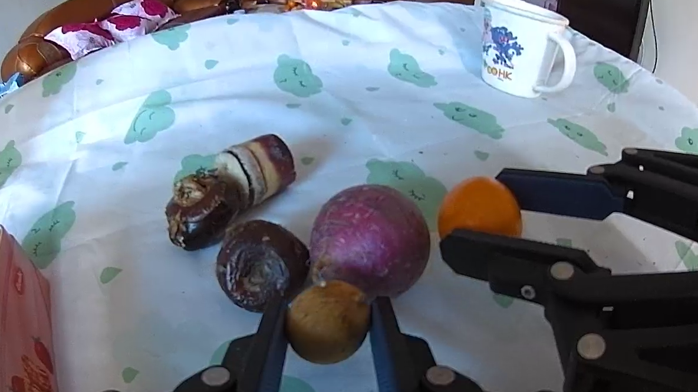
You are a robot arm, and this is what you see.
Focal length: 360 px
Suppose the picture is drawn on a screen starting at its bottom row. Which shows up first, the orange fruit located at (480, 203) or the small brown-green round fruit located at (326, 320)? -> the small brown-green round fruit
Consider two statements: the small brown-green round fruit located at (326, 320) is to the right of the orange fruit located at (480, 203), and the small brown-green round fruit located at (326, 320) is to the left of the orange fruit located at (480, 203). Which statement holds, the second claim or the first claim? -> the second claim
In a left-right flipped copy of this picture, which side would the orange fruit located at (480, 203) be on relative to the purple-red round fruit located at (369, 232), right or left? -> left
